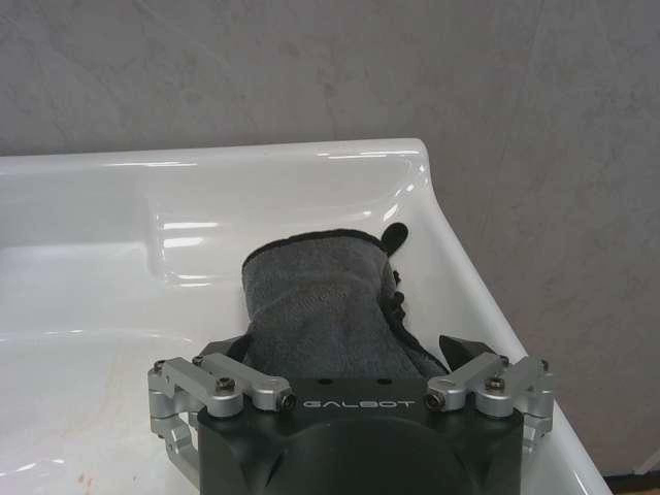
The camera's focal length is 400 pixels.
**i need the depth for the dark grey towel near 325,304**
About 20.9 centimeters

**What distance separates the point at 262,19 from the camera?**
About 27.7 centimeters

**distance from camera to the point at 540,133?**
About 35.4 centimeters

**Depth of the point at 73,451 from the viewer?**
About 28.7 centimeters

**Q: distance between the dark grey towel near 325,304 and the point at 540,133?**
About 27.6 centimeters

**Which is at a greater distance from the camera, the point at 574,252 or the point at 140,168?**
The point at 574,252

